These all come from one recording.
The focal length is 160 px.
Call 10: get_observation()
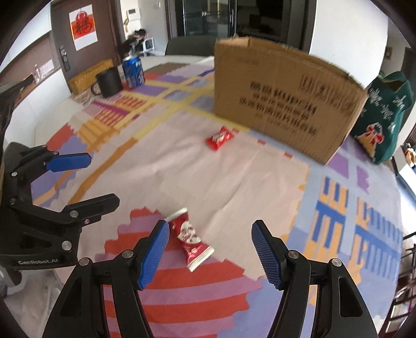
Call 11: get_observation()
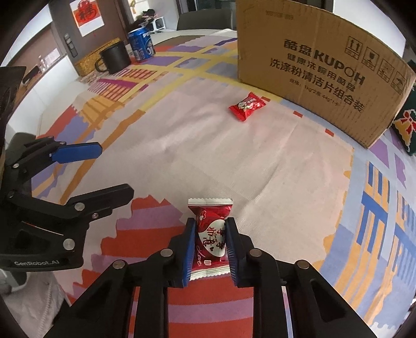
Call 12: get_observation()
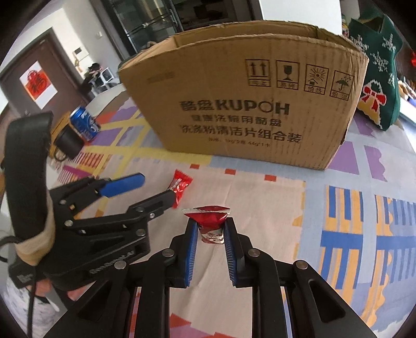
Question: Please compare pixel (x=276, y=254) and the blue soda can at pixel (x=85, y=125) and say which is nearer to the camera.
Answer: pixel (x=276, y=254)

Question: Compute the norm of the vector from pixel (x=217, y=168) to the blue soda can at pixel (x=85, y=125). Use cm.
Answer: 42.1 centimetres

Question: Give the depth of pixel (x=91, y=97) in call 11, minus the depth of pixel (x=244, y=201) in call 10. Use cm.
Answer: 10.2 centimetres

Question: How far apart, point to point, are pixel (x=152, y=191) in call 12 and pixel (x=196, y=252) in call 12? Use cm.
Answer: 10.7 centimetres

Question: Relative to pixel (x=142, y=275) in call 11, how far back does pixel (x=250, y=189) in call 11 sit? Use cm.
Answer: 8.1 centimetres

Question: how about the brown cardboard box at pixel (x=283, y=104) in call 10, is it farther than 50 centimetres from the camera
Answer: no

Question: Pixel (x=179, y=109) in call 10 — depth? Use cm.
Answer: 32.5 centimetres

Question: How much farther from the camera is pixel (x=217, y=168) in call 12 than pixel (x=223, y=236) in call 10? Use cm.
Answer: 3.3 centimetres

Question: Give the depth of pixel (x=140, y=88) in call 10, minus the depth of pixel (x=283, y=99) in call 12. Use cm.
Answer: 31.7 centimetres

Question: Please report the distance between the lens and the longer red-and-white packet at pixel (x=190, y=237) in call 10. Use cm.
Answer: 15.7 centimetres

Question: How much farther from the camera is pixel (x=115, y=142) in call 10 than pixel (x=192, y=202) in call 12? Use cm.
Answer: 7.8 centimetres

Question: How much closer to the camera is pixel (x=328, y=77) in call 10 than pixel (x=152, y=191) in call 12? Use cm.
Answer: 9.1 centimetres

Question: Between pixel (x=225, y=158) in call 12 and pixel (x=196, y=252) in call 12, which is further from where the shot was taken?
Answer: pixel (x=225, y=158) in call 12

